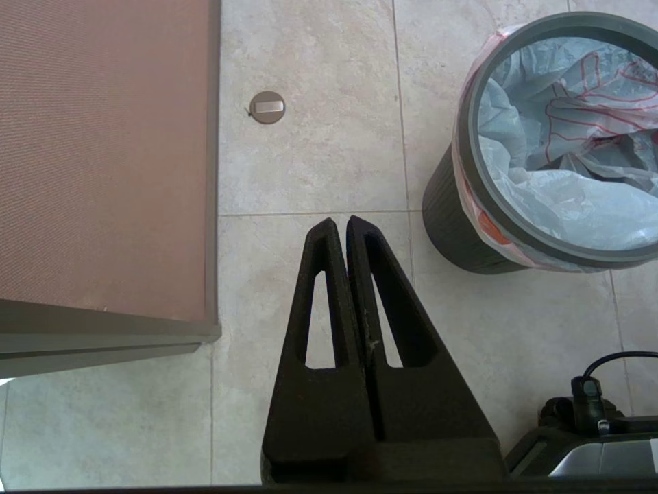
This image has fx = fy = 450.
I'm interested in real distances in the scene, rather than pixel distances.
| the spot at [123, 276] ↔ the spot at [291, 269] distance | 34 cm |
| the spot at [14, 81] depth from viewpoint | 23 cm |
| sensor-to-spot at [123, 276] distance | 36 cm |
| front-most of the spot at [519, 192], the spot at [522, 359] | the spot at [519, 192] |
| 3D distance between the spot at [522, 359] and the spot at [14, 81] | 68 cm |
| lens-to-spot at [348, 160] distance | 71 cm |
| estimated depth of the spot at [291, 269] | 68 cm |
